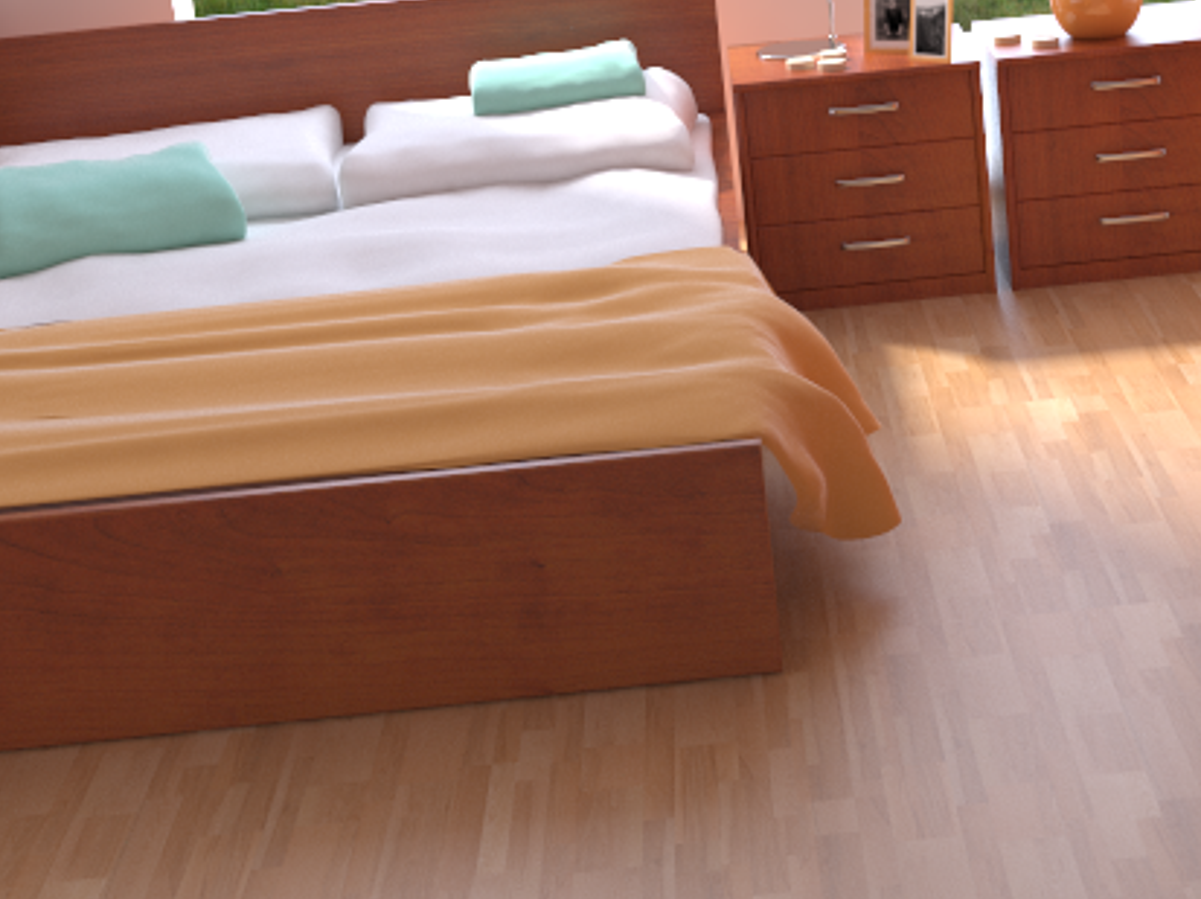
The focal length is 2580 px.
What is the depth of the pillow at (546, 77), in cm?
472.8
